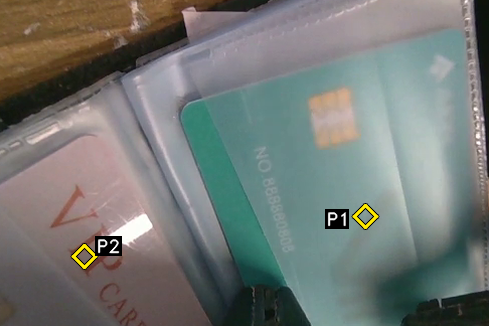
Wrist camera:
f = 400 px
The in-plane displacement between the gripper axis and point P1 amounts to 2.2 centimeters to the right and 2.5 centimeters up.
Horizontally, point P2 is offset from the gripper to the left.
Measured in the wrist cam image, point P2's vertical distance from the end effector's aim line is 3.3 centimeters up.
